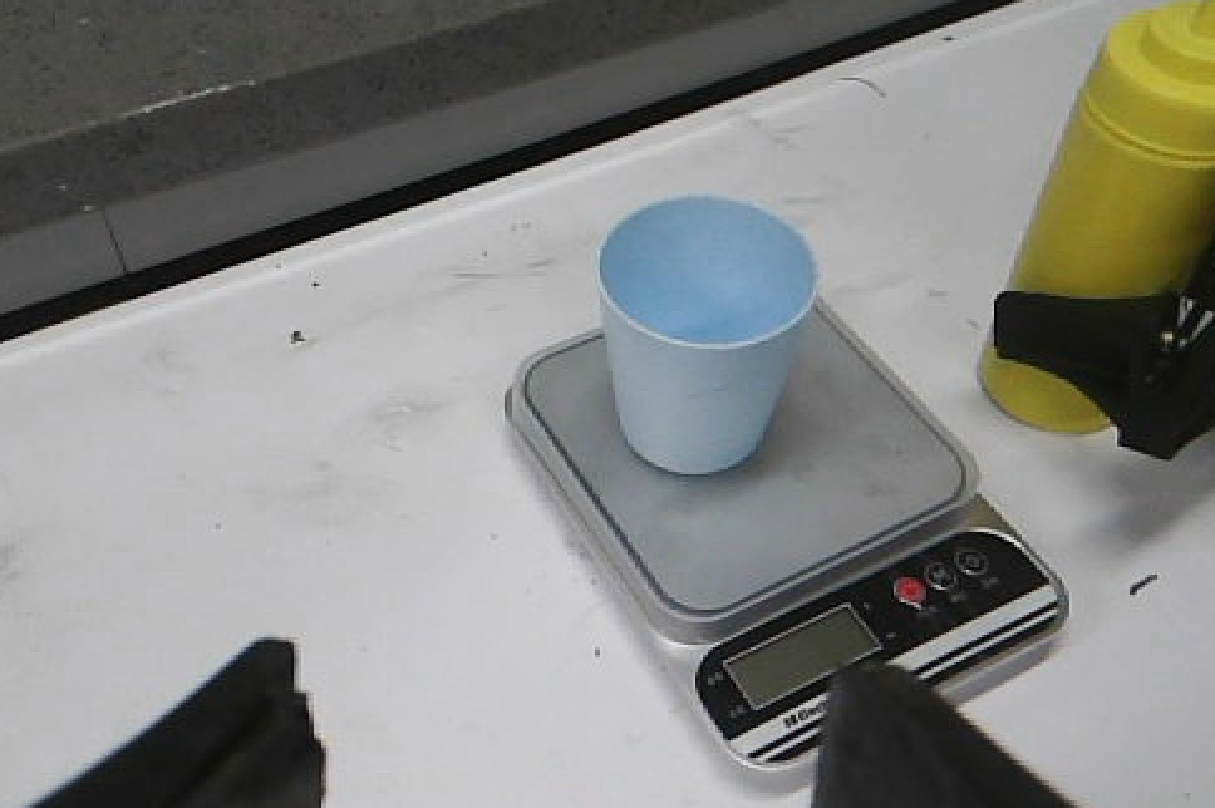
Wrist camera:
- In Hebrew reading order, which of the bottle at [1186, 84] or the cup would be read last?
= the cup
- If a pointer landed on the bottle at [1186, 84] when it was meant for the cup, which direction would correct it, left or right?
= left
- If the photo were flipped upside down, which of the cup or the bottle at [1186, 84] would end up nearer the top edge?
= the cup
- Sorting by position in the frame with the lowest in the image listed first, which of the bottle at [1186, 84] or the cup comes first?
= the cup
